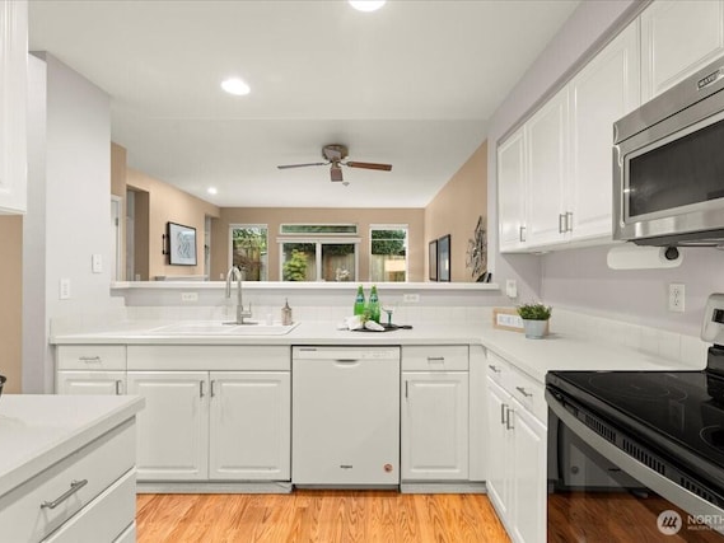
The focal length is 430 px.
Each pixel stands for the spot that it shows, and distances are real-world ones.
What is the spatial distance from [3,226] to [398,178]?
13.5ft

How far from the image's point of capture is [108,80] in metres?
2.50

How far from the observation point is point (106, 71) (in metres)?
2.40

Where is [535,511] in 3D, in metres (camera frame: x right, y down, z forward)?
(0.61, 0.85, 1.50)

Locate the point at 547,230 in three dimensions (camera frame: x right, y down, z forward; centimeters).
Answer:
(89, -20, 203)

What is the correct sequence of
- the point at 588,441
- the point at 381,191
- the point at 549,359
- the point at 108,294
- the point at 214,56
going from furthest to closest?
the point at 381,191 → the point at 108,294 → the point at 214,56 → the point at 549,359 → the point at 588,441

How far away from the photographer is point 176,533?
1.99 metres

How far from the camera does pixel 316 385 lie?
88.9 inches

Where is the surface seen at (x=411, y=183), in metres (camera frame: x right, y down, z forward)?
(0.68, -1.19, 5.80)

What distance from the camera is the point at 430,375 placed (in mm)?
2257

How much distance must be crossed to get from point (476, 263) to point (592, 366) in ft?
8.62

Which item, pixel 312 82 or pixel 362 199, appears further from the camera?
pixel 362 199

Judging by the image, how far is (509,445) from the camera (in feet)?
5.88

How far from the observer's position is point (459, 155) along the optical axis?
14.3 feet

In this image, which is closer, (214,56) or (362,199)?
(214,56)

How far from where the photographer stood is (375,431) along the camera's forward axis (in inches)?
89.0

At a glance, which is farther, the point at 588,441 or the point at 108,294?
the point at 108,294

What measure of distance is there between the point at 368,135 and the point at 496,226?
155 cm

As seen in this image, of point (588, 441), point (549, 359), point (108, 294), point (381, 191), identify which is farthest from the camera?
point (381, 191)

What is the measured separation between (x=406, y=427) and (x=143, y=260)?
399 centimetres

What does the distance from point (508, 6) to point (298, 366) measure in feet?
6.34

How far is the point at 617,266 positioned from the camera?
1596mm

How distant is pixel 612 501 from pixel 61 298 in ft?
8.50
